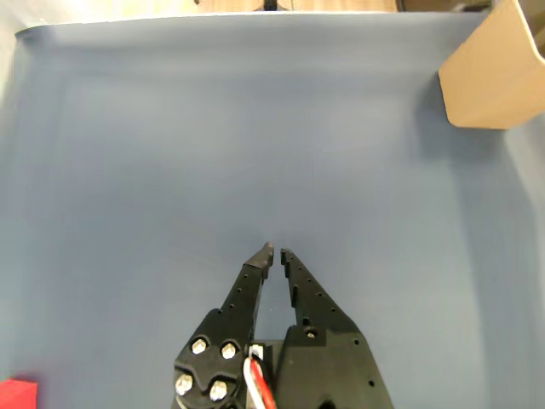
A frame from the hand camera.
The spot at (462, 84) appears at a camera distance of 21 cm.
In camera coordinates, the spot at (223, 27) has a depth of 26 cm.
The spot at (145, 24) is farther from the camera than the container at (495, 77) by 9 cm.
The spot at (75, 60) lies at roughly 25 cm from the camera.
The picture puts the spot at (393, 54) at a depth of 25 cm.
